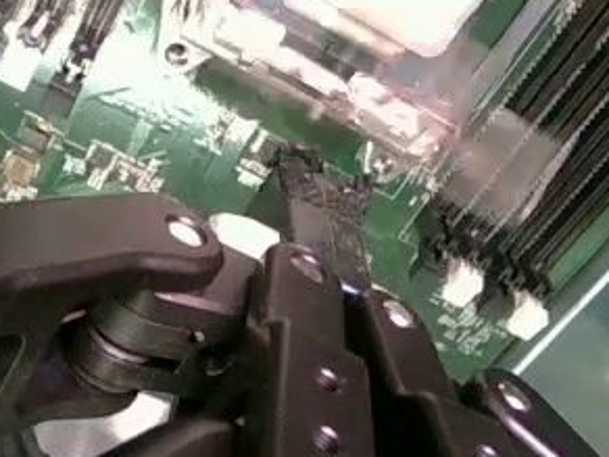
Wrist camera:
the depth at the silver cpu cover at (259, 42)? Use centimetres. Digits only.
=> 18.2
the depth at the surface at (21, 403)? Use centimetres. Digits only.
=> 10.5
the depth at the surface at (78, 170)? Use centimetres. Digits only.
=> 20.1
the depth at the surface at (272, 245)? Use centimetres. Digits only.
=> 12.9
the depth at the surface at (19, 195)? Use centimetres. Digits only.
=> 20.4
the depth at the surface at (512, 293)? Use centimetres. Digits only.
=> 20.9
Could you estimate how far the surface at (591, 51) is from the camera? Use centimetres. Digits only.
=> 19.3
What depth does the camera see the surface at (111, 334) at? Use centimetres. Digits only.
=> 10.6
